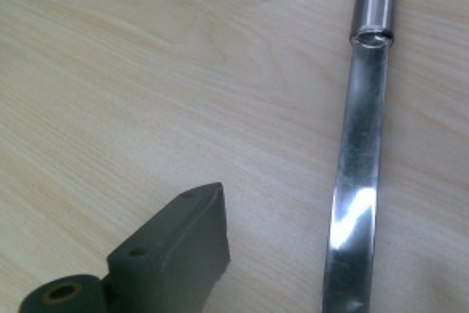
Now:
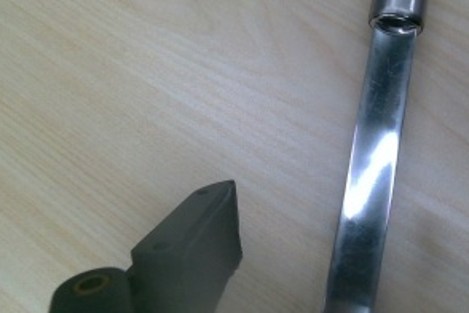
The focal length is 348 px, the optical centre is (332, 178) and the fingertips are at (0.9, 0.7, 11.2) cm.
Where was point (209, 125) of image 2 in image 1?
[222, 129]
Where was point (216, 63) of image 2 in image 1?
[228, 83]
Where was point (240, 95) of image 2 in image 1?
[247, 105]
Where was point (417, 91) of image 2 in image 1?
[395, 91]
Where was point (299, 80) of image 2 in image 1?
[296, 90]
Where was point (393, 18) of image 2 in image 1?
[369, 32]
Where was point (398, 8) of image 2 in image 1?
[372, 26]
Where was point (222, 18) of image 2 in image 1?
[232, 52]
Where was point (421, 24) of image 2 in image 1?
[392, 39]
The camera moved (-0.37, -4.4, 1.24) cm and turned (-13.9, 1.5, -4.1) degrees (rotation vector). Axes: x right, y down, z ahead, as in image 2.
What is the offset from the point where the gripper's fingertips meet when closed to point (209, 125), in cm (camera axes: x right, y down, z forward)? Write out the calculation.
Match in image 1: (222, 129)
Lens distortion: small
Corrected for the turn = (222, 129) rotated by (13.9, -1.5, 4.1) degrees = (211, 28)
Shift in y = 28 - 125 = -97 px
Pixels from centre = 28 - 178 = -150 px
Depth = (focal length · move down - pixels from centre · move ahead) / shift = (348 · (-4.4) - (-150) · 1.24) / (-97) = (-1531.2 - (-186)) / (-97) = -1345.2 / (-97) = 13.9 cm
Right of the camera = (x - centre x) · depth / focal length = (209 - 332) · 13.9 / 348 = -4.9 cm
Down from the camera = (y - centre y) · depth / focal length = (125 - 178) · 13.9 / 348 = -2.1 cm
Offset = (right, down, depth) - fingertips = (-4.9, -2.1, 13.9) - (0.9, 0.7, 11.2) = (-5.8, -2.8, 2.7) cm
Would closing now pinch that exact spot? no
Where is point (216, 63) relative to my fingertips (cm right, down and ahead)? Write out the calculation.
Match in image 1: (228, 83)
Lens distortion: small
Corrected for the turn = (228, 83) rotated by (13.9, -1.5, 4.1) degrees = (217, -26)
Shift in y = -26 - 63 = -89 px
Pixels from centre = -26 - 178 = -204 px
Depth = (focal length · move down - pixels from centre · move ahead) / shift = (348 · (-4.4) - (-204) · 1.24) / (-89) = (-1531.2 - (-252.96)) / (-89) = -1278.24 / (-89) = 14.4 cm
Right of the camera = (x - centre x) · depth / focal length = (216 - 332) · 14.4 / 348 = -4.8 cm
Down from the camera = (y - centre y) · depth / focal length = (63 - 178) · 14.4 / 348 = -4.8 cm
Offset = (right, down, depth) - fingertips = (-4.8, -4.8, 14.4) - (0.9, 0.7, 11.2) = (-5.7, -5.5, 3.2) cm
Would closing now pinch that exact spot? no
